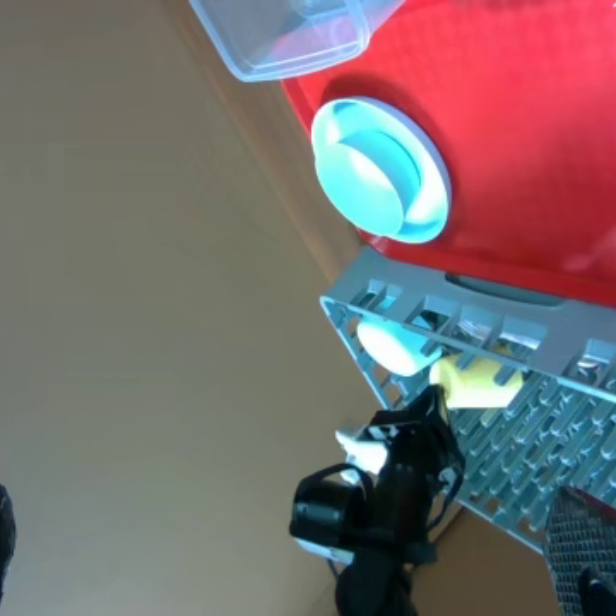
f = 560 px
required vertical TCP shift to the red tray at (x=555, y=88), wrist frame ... up 0.049 metres
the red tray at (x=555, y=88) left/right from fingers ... right 0.198 metres
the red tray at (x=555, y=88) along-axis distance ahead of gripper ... 0.359 metres
